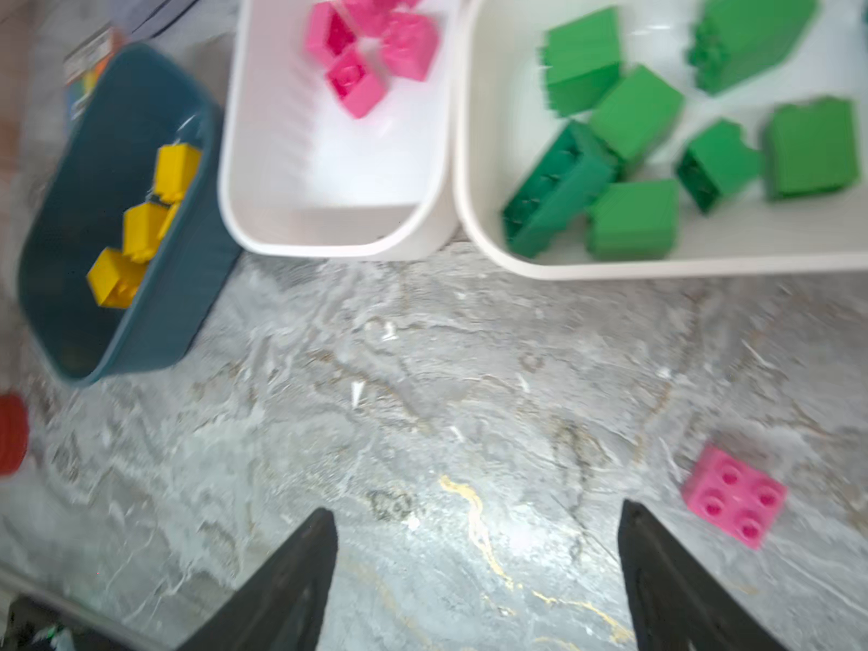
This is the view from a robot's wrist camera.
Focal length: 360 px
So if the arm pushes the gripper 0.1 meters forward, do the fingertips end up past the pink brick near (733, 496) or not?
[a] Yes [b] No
a
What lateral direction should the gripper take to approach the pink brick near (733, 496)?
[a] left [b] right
b
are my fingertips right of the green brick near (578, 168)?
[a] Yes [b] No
b
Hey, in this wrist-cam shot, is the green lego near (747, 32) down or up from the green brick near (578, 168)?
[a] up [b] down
a
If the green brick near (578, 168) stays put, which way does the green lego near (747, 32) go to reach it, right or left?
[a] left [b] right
a
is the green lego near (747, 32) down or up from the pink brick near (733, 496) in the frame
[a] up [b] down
a
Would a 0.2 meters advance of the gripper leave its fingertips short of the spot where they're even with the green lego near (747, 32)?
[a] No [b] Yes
a
